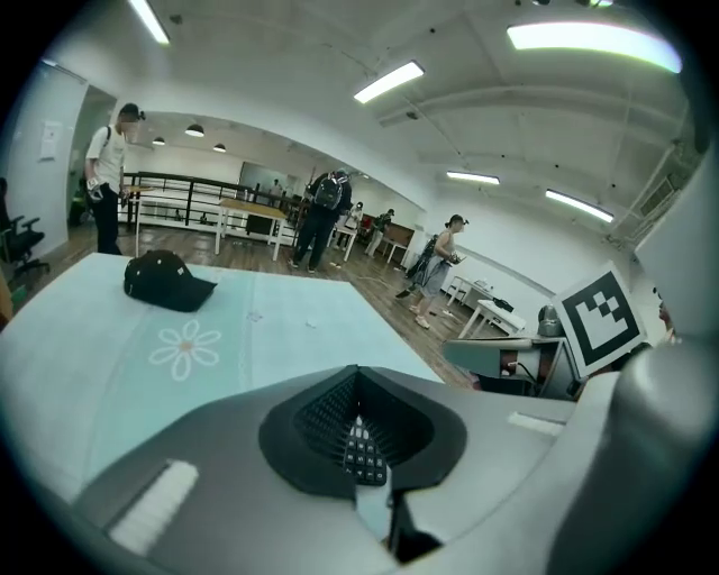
Taking depth into account, the spot at (340, 265) and the spot at (256, 326) are 10.7 feet apart.
Taking depth into account, the spot at (428, 147) and the spot at (320, 138) are 8.3 feet apart.
Of the spot at (281, 294) and the spot at (369, 143), the more distant from the viewpoint is the spot at (369, 143).
As the crow flies, the spot at (281, 294) to the spot at (406, 328) is 6.4 feet.
Out of the spot at (406, 328) and the spot at (320, 138), closest to the camera is the spot at (406, 328).
Along the camera's viewing axis, the spot at (340, 265) is 11.8 feet out.
The distance from the camera to the spot at (256, 326) is 1.2 feet.
